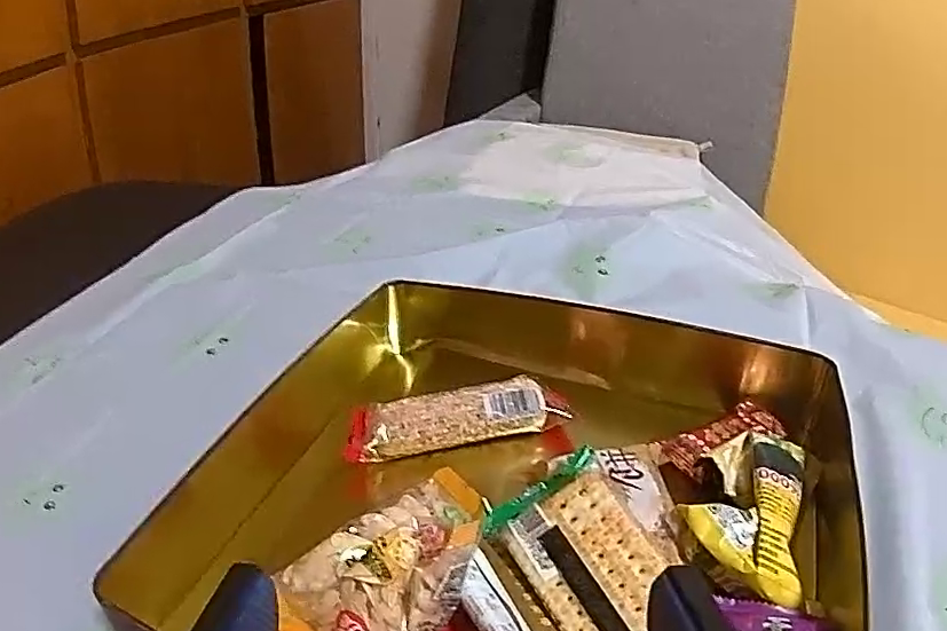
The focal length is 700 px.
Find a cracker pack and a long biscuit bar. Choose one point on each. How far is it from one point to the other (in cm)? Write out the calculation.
Cracker pack: at (598, 560), depth ≈ 26.5 cm
Long biscuit bar: at (460, 417), depth ≈ 35.9 cm
Offset in the image plane ≈ 7.4 cm
Depth offset = 35.9 − 26.5 = 9.4 cm
Distance = √(offset in the image plane² + depth offset²) = √(7.4² + 9.4²) = 12.0 cm
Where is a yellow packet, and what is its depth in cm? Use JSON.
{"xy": [752, 531], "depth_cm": 27.5}
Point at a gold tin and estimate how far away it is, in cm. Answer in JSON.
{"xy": [294, 434], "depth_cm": 36.6}
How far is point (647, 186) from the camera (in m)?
0.733
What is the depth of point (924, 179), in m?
0.843
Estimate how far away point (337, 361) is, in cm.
39.8
